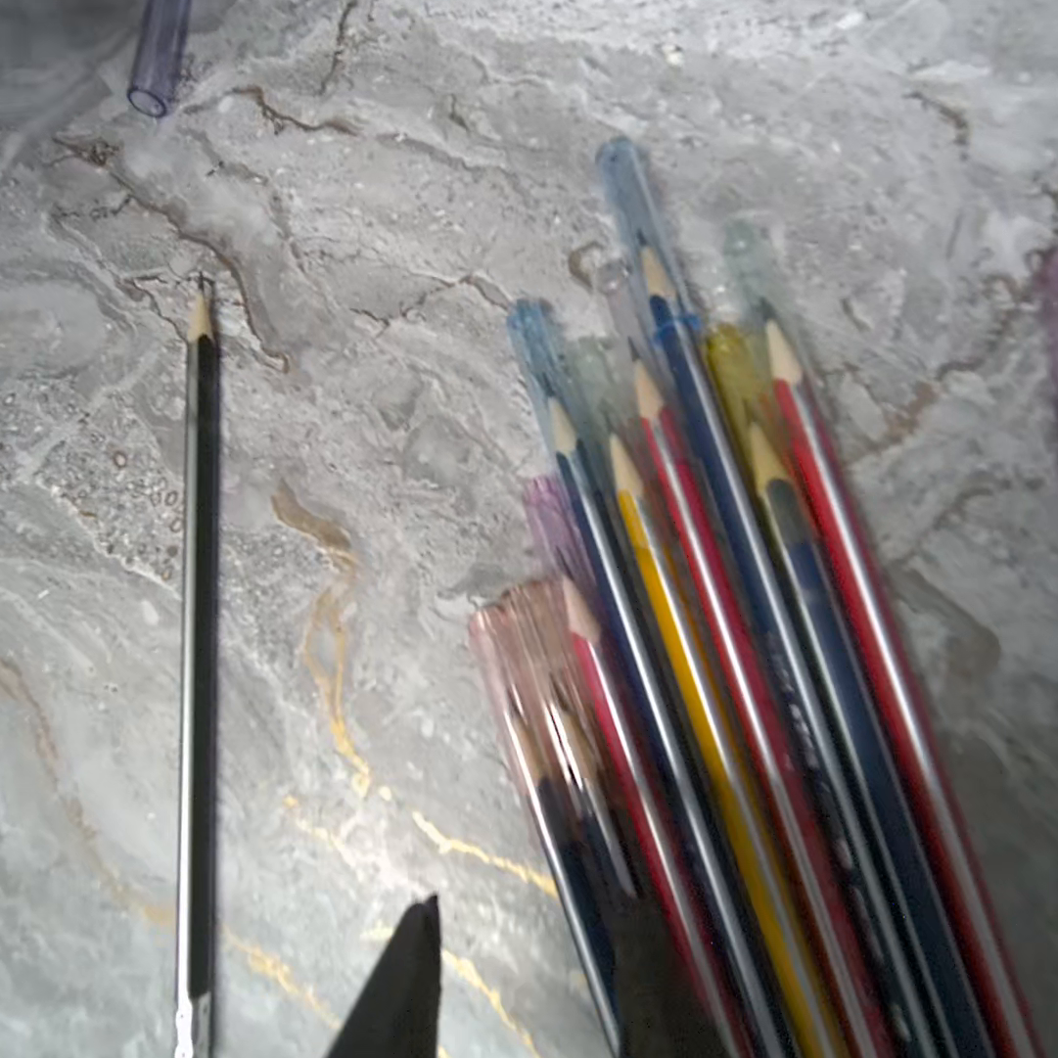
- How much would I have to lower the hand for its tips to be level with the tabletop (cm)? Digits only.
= 4.5
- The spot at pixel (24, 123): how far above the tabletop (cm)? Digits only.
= 0.0
